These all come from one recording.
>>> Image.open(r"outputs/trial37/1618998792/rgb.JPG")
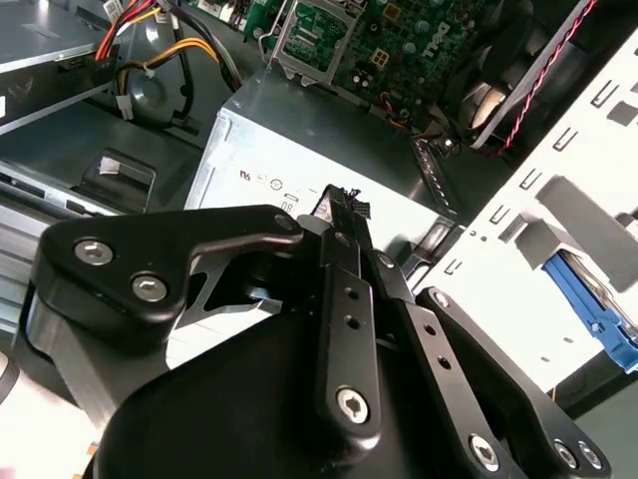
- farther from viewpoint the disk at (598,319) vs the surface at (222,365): the disk at (598,319)
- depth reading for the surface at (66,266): 0.07 meters
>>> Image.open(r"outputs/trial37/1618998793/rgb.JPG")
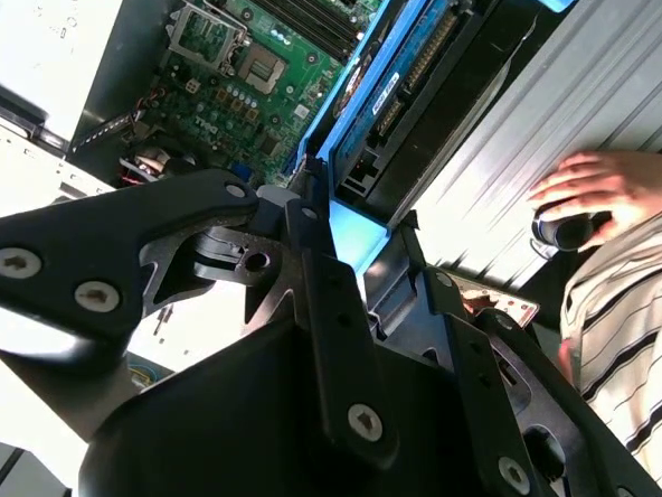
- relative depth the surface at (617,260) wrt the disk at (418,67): 0.59 meters
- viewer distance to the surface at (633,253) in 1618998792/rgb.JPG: 0.26 meters
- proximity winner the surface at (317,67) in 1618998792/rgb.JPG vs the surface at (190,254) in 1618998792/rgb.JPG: the surface at (190,254) in 1618998792/rgb.JPG
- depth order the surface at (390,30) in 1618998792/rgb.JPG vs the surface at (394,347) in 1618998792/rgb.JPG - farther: the surface at (390,30) in 1618998792/rgb.JPG
